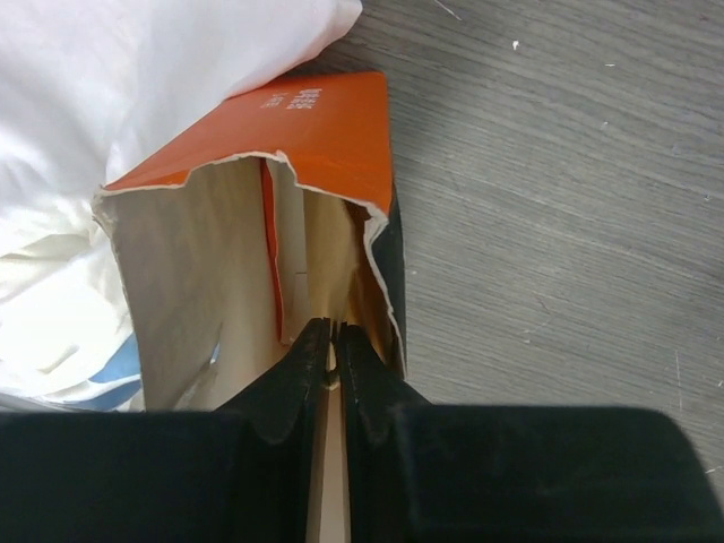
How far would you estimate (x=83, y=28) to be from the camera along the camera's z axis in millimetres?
174

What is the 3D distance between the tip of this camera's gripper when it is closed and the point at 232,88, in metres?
0.10

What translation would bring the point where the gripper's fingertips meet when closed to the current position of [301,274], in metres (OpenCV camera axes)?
(-0.018, -0.017, 0.078)

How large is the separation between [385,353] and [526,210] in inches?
5.27

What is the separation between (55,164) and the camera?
0.546 ft

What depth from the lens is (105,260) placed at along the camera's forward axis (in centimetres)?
17.3

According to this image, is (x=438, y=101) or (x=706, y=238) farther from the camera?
(x=706, y=238)

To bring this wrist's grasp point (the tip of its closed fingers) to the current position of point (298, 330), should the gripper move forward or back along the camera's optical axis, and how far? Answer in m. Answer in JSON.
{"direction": "forward", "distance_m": 0.094}

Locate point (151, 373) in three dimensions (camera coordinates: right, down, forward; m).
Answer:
(-0.048, 0.023, 0.109)

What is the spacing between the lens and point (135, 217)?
9.6 cm

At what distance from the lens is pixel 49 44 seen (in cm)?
17.4

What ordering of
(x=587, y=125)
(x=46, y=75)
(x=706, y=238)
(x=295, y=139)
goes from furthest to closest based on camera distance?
(x=706, y=238) > (x=587, y=125) > (x=46, y=75) > (x=295, y=139)

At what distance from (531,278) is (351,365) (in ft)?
0.53

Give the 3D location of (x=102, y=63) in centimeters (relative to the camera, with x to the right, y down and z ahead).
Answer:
(-9.8, -7.8, 17.8)

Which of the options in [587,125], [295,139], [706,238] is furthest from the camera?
[706,238]

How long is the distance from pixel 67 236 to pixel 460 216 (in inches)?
6.39

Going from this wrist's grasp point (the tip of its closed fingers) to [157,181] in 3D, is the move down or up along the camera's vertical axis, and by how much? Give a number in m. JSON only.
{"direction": "up", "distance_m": 0.035}

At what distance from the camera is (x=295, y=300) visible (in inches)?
9.19

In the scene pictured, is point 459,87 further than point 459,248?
No

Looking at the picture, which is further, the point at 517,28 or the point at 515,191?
the point at 515,191

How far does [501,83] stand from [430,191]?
52 mm

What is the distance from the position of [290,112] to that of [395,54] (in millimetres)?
82

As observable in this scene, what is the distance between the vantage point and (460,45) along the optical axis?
7.46 inches

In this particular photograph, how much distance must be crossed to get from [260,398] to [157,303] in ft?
0.13

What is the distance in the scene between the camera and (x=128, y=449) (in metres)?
0.03

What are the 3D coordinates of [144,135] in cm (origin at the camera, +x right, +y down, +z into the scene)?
(-8.2, -5.1, 17.9)

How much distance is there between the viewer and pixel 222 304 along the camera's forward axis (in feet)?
0.49
